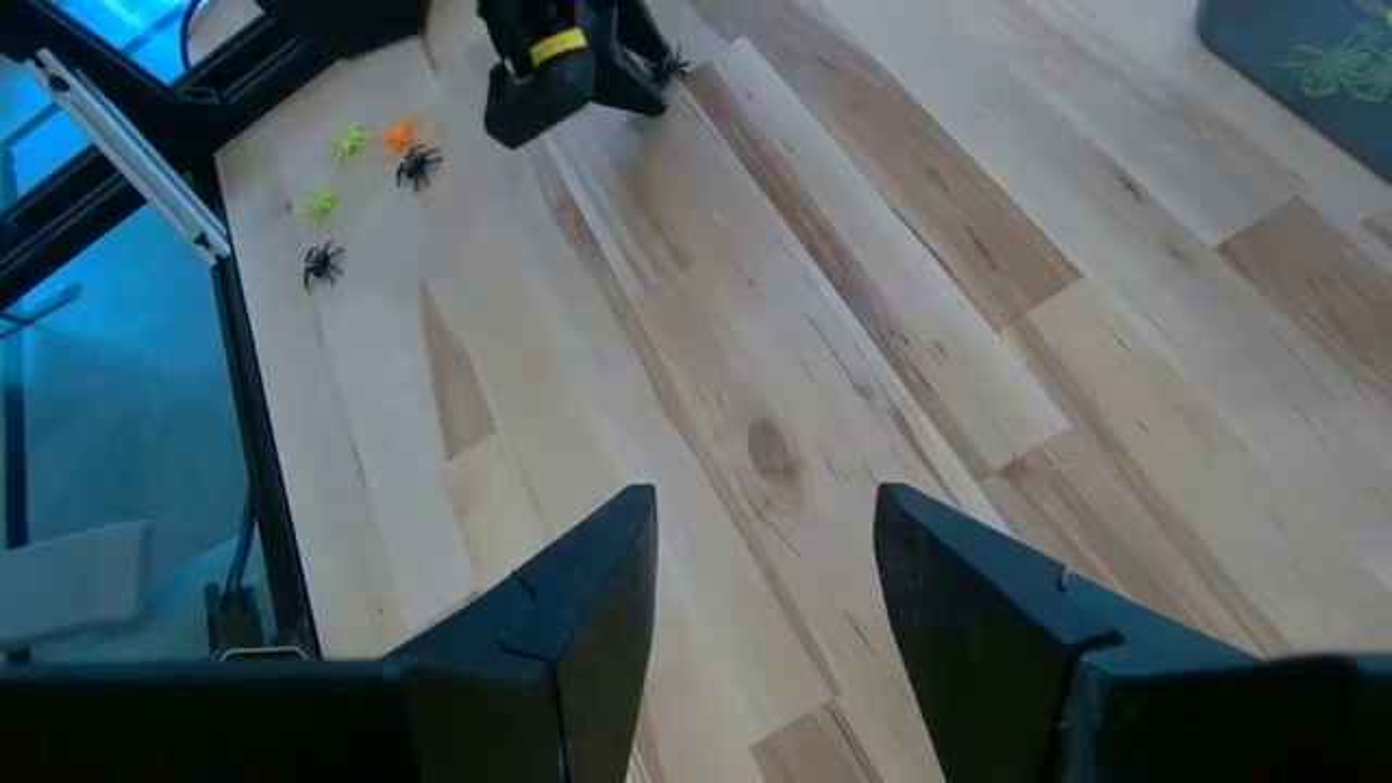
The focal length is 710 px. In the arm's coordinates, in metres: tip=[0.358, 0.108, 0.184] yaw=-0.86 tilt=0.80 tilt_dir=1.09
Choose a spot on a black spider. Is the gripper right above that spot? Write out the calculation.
Black spider: at (423, 159)
Going straight down, the gripper lands at: (913, 605)
Gap right in the picture ≈ -0.281 m
Gap up in the picture ≈ 0.284 m
Picture right, in the arm's axes = (cos(yaw), sin(yaw)) = (cos(-0.86), sin(-0.86)) = (0.652, -0.758)
Picture up, in the arm's axes = (-sin(yaw), cos(yaw)) = (0.758, 0.652)
Move = gap right × picture right + gap up × picture up = -0.281 × (0.652, -0.758) + 0.284 × (0.758, 0.652) = (0.032, 0.398) m
Goal = tip + move = (0.358, 0.108) + (0.032, 0.398) = (0.390, 0.506) m
Length of the move = √(0.032² + 0.398²) = 0.399 m
Lined up (within 0.02 m)? 0.399 ≥ 0.02, so no
